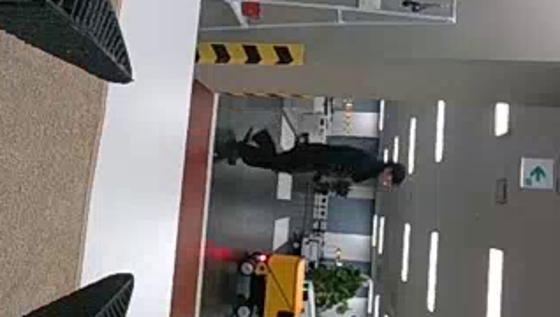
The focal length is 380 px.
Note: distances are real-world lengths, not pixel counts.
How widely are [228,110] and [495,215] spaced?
2.975 meters

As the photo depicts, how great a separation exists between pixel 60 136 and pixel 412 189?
8.816 m

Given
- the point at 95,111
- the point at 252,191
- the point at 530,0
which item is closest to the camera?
the point at 95,111

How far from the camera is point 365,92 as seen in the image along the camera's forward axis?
2.793m

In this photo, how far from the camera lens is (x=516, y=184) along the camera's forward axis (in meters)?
3.531

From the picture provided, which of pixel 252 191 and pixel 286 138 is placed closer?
pixel 252 191

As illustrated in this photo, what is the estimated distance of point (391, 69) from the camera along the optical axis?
91.28 inches

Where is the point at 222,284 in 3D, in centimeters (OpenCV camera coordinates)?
(-58.1, 127.9, 383.0)

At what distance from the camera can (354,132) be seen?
41.881 feet

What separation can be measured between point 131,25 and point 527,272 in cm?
374.7

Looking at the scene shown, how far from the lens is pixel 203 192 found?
3.133 m

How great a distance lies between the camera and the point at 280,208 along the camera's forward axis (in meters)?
7.339

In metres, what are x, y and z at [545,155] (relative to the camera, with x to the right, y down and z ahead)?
(2.163, -0.022, 3.077)

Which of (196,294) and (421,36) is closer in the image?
(421,36)

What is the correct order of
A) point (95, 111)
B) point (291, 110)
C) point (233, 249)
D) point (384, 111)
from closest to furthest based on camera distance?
point (95, 111), point (233, 249), point (291, 110), point (384, 111)

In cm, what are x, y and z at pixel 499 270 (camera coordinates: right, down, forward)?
(218.5, 111.5, 371.6)

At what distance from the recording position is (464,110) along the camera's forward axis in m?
5.280

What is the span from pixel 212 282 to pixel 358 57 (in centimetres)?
244.1

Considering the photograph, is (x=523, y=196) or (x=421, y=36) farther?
(x=523, y=196)

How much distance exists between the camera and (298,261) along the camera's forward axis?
4366 mm

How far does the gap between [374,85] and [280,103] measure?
13.694 feet

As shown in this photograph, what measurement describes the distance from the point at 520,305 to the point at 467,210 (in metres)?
1.738

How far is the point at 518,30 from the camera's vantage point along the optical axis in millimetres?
2064
